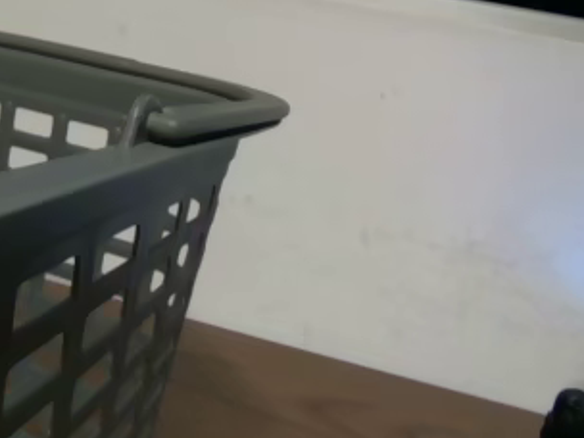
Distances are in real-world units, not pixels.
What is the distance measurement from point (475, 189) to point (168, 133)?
0.48m

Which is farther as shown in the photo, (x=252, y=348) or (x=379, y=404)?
(x=252, y=348)

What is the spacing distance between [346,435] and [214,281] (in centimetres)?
21.8

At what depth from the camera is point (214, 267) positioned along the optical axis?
66.3 cm

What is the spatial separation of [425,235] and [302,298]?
0.14 metres

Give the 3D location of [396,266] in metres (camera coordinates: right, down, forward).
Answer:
(0.103, 0.047, 0.629)

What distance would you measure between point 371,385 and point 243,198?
0.737 feet

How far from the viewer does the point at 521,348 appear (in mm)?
629

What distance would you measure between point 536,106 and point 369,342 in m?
0.28

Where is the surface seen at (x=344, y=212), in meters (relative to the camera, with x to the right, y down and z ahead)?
(0.051, -0.007, 0.625)

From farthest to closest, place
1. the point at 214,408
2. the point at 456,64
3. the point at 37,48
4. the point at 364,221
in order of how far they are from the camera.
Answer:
the point at 364,221, the point at 456,64, the point at 214,408, the point at 37,48

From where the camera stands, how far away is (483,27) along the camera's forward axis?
565 mm

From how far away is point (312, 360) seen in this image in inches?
25.35

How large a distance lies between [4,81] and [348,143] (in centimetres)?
34.2

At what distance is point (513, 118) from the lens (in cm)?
57.6

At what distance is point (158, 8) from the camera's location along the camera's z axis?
0.60 meters

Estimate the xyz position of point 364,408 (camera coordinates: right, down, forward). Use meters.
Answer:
(0.065, 0.173, 0.581)

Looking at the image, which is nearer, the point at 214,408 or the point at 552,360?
the point at 214,408

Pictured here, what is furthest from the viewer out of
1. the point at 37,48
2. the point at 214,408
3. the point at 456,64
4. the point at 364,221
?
the point at 364,221

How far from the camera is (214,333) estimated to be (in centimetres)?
65.9

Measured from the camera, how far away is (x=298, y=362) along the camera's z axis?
0.64m

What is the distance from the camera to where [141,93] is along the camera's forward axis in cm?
32.7

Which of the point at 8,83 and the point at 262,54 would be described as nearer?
the point at 8,83
